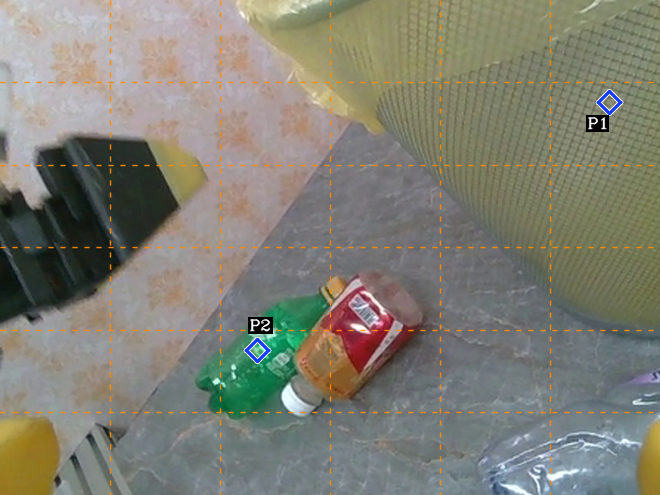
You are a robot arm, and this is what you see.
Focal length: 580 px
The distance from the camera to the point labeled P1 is 21.0 cm.
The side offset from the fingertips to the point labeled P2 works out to 7.8 cm left.
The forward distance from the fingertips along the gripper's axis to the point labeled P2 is 33.1 cm.
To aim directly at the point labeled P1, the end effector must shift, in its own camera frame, up.
